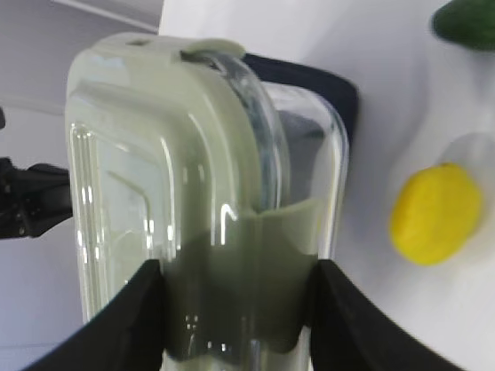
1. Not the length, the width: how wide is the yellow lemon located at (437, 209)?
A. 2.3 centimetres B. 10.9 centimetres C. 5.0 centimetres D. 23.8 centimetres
C
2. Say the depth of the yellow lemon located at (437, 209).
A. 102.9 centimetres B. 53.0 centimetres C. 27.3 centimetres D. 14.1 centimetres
C
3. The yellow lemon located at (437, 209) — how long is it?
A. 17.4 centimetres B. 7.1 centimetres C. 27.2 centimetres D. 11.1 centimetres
B
